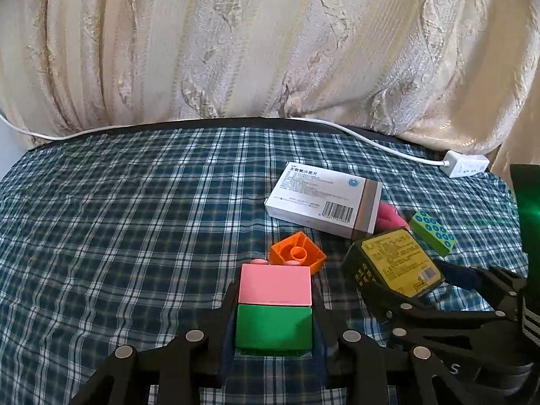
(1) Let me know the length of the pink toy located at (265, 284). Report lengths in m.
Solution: 0.031 metres.
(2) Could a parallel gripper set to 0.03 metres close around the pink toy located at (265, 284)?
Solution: Yes.
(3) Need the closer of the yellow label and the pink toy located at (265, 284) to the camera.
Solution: The pink toy.
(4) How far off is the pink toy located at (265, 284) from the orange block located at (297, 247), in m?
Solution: 0.086 metres.
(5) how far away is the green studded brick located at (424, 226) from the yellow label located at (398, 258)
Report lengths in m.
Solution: 0.092 metres.
